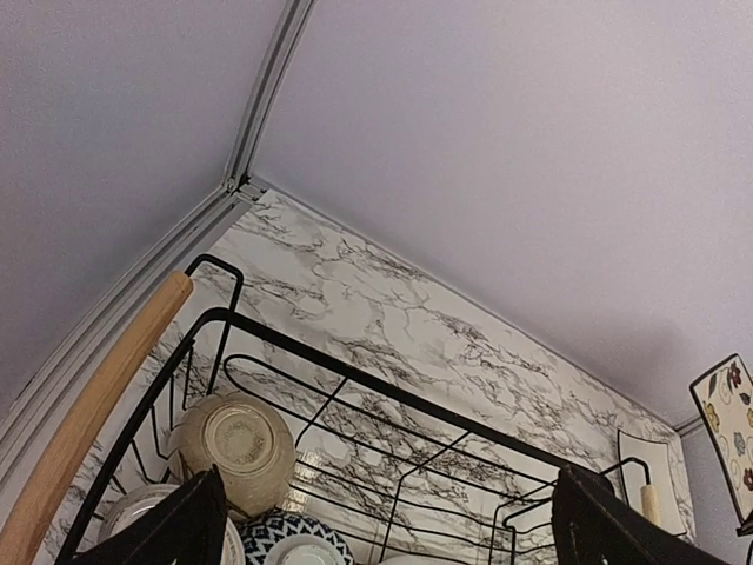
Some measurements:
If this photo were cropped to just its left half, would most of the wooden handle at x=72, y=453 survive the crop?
yes
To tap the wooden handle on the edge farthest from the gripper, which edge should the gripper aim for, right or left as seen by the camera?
left
